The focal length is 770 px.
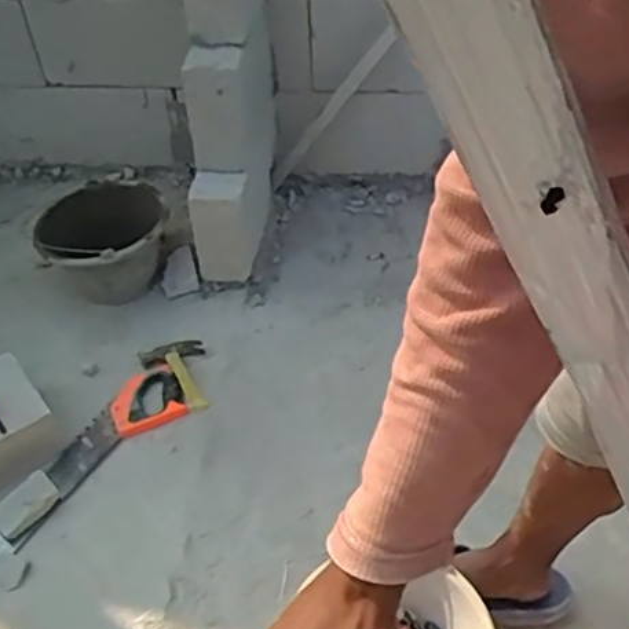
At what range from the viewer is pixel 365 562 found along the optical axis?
39.9 cm

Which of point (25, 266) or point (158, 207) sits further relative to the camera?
point (25, 266)

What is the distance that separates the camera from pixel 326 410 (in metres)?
1.290

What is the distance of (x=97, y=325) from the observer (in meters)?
1.428

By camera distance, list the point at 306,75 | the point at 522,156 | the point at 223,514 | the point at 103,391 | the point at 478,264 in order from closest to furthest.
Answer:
the point at 522,156
the point at 478,264
the point at 223,514
the point at 103,391
the point at 306,75

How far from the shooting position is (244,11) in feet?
4.413

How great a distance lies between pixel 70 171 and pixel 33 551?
0.939 metres

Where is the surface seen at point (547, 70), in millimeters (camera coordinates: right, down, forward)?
(50, -52, 170)

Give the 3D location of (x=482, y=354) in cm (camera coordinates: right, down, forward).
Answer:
(8.1, 1.9, 37.4)

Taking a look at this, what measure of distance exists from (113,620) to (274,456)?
0.347 meters

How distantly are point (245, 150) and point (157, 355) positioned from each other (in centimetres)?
39.6

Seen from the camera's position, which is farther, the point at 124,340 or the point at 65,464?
the point at 124,340

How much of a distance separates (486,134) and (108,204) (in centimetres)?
132.0

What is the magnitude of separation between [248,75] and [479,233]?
104.5 centimetres

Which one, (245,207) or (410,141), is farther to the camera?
(410,141)

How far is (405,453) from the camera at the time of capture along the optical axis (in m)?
0.394

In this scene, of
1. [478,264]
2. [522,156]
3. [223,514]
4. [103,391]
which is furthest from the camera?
[103,391]

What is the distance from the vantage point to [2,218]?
1.681 metres

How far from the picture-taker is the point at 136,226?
139.8 cm

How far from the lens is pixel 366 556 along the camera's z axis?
39.9cm

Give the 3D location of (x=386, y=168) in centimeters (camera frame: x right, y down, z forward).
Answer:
(15.1, -30.9, 165.8)

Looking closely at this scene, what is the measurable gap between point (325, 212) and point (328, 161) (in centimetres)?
12.1

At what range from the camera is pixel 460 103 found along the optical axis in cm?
18.0
